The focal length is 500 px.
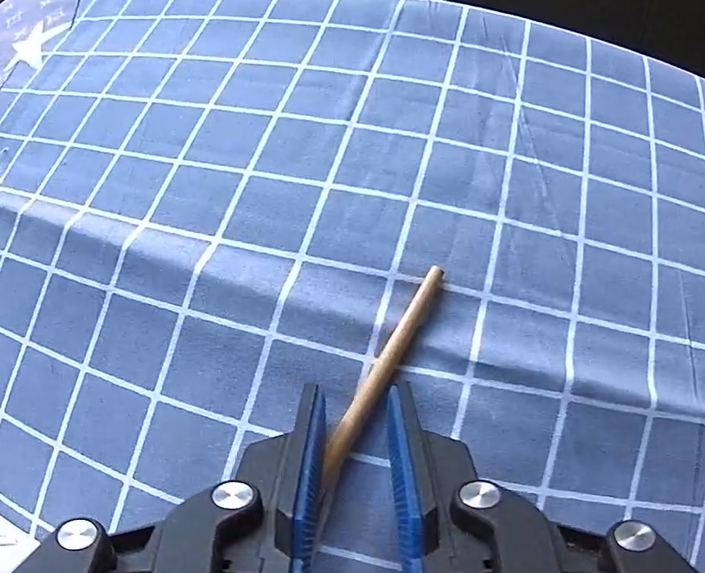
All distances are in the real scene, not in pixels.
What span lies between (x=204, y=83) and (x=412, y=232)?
0.10 metres

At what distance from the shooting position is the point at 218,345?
0.454 ft

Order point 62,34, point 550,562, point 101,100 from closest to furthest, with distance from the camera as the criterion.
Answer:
1. point 550,562
2. point 101,100
3. point 62,34

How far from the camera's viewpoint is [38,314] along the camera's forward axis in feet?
0.48

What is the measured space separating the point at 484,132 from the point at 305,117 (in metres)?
0.06

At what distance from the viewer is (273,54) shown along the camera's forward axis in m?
0.18

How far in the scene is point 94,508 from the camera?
4.79 inches

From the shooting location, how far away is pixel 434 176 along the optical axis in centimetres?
15.7

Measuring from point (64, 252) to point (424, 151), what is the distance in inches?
5.03

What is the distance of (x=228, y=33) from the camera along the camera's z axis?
191 mm

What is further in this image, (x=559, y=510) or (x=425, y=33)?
(x=425, y=33)

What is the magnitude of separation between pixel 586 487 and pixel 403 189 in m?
0.10

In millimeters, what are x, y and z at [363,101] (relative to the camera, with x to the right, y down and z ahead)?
(4, -65, 171)

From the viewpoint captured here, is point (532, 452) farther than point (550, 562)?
Yes

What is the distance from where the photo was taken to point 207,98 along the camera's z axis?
176mm

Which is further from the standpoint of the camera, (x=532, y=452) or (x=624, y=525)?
(x=532, y=452)

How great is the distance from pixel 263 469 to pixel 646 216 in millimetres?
142

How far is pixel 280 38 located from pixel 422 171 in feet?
0.29

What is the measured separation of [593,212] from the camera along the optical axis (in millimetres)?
149

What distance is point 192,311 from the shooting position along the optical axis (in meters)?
0.14

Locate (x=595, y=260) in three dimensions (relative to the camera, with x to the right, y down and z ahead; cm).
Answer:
(7.5, -0.8, 14.3)

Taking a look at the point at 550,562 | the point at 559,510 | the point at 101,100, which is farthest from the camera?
the point at 101,100

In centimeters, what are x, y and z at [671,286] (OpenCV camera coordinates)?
(10.2, 0.0, 13.8)
